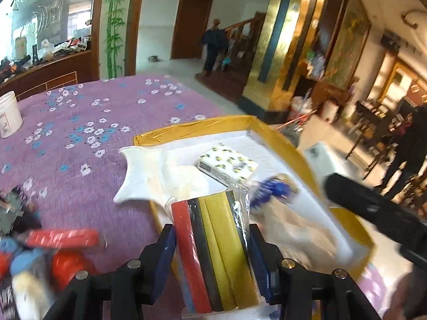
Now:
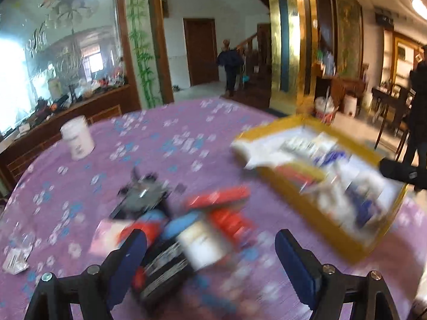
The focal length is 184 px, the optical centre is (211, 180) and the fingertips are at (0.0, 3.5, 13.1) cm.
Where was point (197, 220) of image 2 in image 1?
[25, 268]
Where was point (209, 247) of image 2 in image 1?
[29, 306]
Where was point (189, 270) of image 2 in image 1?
out of view
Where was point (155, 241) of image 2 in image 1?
[4, 273]
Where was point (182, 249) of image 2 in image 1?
[13, 296]
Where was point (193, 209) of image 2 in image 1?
[34, 247]
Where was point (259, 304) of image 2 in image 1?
out of view
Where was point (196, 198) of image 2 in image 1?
[39, 234]
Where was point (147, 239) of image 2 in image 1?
out of view
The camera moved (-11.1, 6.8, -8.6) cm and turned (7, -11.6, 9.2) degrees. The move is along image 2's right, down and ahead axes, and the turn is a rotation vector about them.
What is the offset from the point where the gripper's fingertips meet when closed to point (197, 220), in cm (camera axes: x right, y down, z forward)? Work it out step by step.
Same point in image 1: (25, 268)
Lens distortion: too large to triangulate
Depth by eye ≈ 18.2 cm
Right of the camera = (x - centre x) × depth / focal length = (197 - 211) × 18.2 / 184 = -1.4 cm
Down from the camera = (y - centre y) × depth / focal length = (220 - 180) × 18.2 / 184 = 4.0 cm
Offset = (right, down, depth) - fingertips = (-1.4, 4.0, 18.2) - (0.0, 3.5, 13.1) = (-1.4, 0.5, 5.1) cm
Would closing now pinch that exact spot? no
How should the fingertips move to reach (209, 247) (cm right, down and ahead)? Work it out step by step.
Same point in image 1: (29, 306)
Lens distortion: too large to triangulate
Depth by eye ≈ 15.7 cm
Right of the camera ≈ -0.1 cm
Down from the camera ≈ 6.0 cm
Offset = (right, down, depth) - fingertips = (-0.1, 6.0, 15.7) - (0.0, 3.5, 13.1) = (-0.1, 2.5, 2.6) cm
Would closing now pinch that exact spot? no
